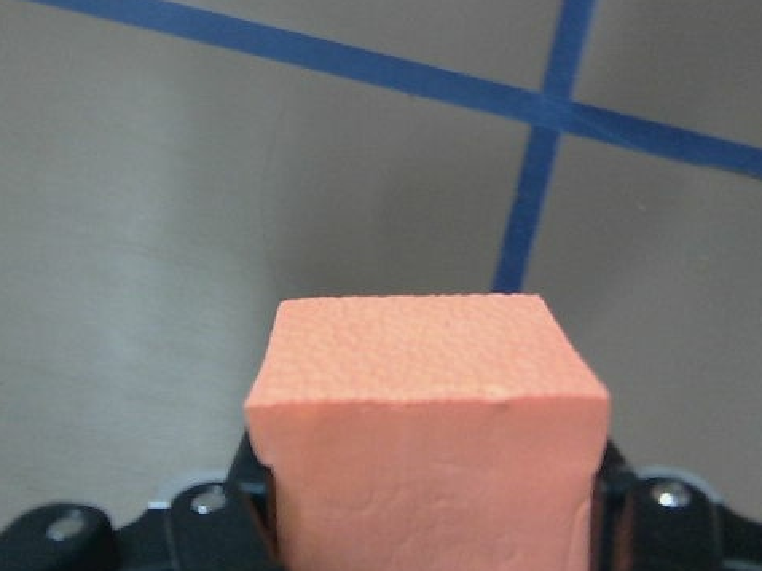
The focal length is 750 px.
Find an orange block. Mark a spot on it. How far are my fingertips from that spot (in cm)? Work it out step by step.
Where the fingertips would meet: at (418, 425), depth ≈ 15.9 cm
Orange block: at (428, 431), depth ≈ 12.9 cm
Forward = object depth − fingertip depth = 12.9 − 15.9 = -3.0 cm
Right of the fingertips ≈ -0.1 cm
Down from the fingertips ≈ -0.6 cm
Straight-line distance = √(forward² + right² + down²) = √((-3.0)² + (-0.1)² + (-0.6)²) = 3.1 cm
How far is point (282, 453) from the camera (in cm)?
12.8
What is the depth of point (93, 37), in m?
0.23
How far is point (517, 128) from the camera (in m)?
0.23
